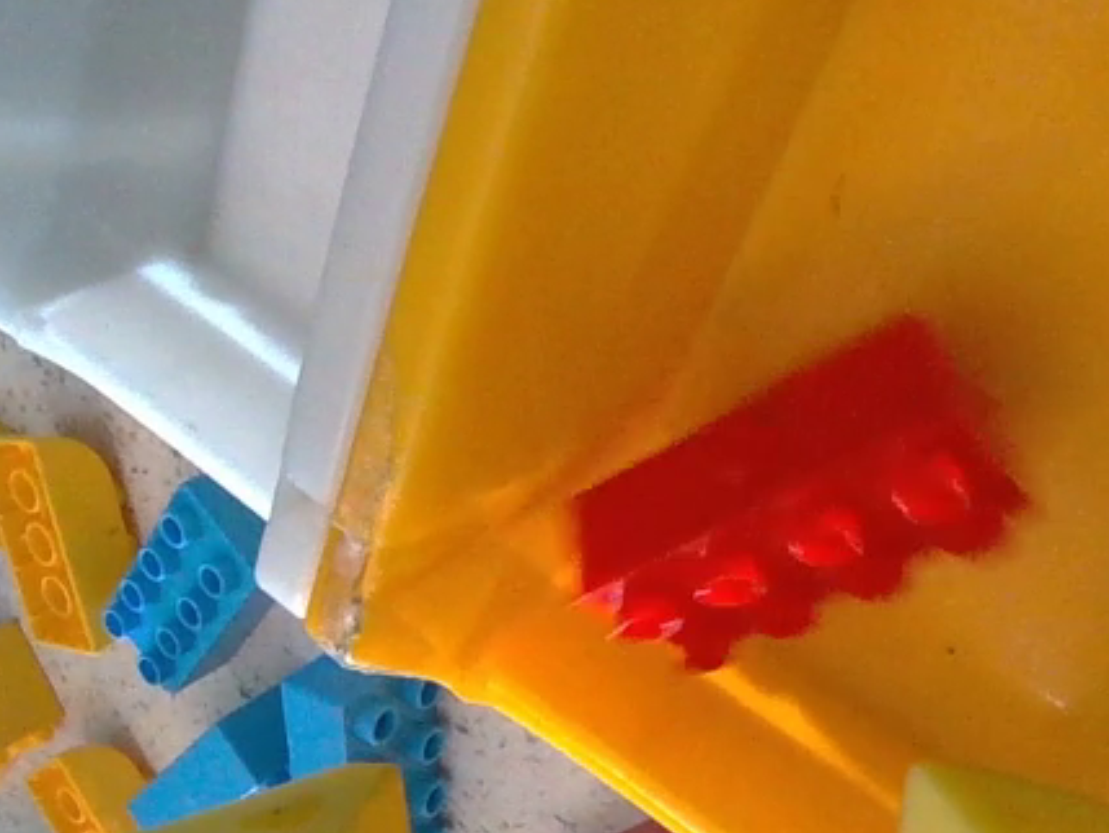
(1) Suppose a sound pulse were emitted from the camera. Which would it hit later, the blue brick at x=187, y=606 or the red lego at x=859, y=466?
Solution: the blue brick
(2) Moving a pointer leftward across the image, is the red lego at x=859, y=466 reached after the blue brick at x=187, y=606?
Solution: no
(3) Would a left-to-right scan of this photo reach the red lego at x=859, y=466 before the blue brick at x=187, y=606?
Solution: no
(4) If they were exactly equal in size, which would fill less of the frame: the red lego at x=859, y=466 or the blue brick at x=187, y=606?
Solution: the blue brick
